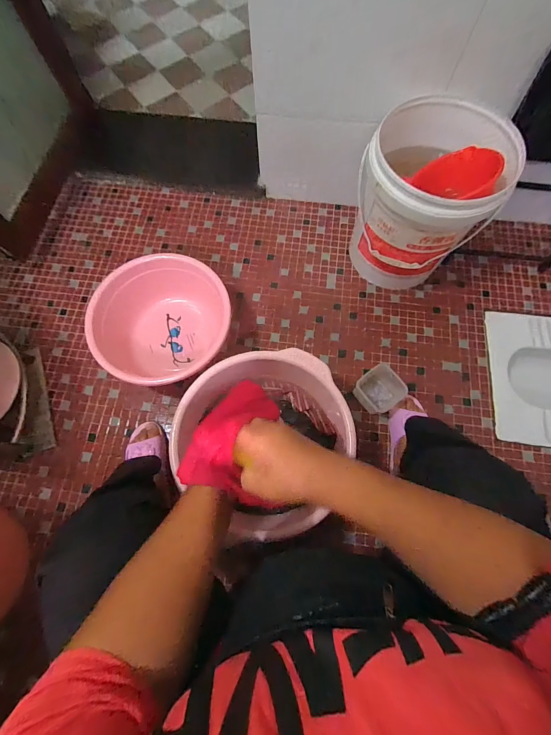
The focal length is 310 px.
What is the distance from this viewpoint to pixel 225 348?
2.924 feet

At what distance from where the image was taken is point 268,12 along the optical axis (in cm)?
68.5

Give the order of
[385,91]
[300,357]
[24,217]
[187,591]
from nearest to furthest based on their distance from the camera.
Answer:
[187,591] → [300,357] → [385,91] → [24,217]

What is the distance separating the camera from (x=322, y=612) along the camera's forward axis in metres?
0.255

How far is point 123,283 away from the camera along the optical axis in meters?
0.816

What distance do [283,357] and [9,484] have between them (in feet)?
2.543

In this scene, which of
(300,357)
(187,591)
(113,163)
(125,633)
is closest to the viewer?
(125,633)

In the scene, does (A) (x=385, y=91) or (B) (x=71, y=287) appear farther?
(B) (x=71, y=287)

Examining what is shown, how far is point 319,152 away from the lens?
919 millimetres

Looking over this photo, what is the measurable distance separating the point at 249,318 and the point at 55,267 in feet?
2.115

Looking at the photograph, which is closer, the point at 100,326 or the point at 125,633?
the point at 125,633

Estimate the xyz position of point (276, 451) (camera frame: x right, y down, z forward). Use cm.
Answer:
(0.1, 8.3, 30.8)

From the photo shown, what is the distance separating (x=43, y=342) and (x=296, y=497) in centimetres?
94.3

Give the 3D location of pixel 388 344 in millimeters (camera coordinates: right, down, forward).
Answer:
(326, -66, 890)

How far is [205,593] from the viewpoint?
295 mm

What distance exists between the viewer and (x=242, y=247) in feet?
3.284

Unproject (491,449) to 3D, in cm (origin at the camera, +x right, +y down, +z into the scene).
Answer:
(55.7, 21.2, 79.6)

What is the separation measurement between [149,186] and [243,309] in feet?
1.898

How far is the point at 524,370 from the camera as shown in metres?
1.030

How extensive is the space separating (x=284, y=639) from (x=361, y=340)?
0.767 metres

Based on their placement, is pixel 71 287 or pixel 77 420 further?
pixel 71 287

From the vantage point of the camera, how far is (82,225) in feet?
3.332

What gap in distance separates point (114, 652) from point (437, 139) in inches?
42.71
